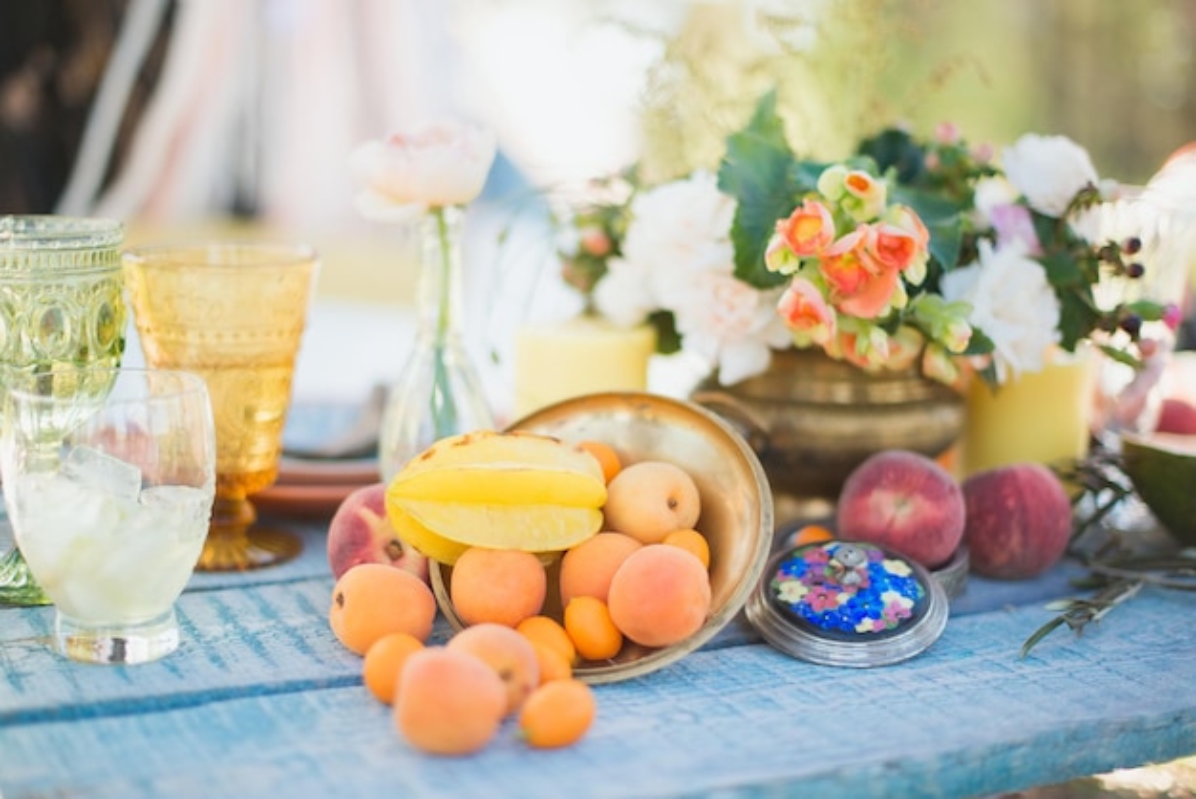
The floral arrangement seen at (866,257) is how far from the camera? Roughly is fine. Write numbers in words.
one hundred five centimetres
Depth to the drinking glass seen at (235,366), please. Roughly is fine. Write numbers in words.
one hundred nine centimetres
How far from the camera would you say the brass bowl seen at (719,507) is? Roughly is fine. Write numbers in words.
one hundred three centimetres
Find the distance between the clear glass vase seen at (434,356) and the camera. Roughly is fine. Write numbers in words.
one hundred seventeen centimetres
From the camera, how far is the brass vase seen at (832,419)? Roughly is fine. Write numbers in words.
one hundred fourteen centimetres
